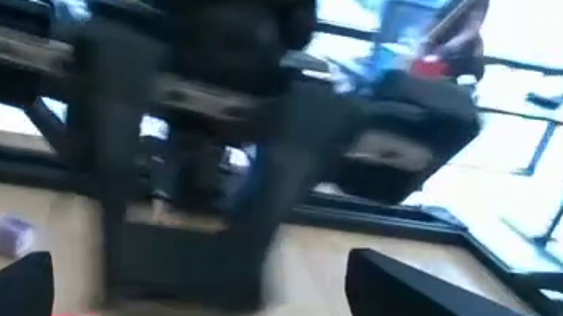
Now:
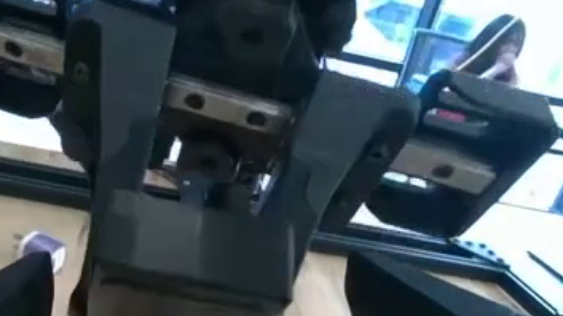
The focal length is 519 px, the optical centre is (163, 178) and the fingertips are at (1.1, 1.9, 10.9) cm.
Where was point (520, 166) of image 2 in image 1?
[451, 150]
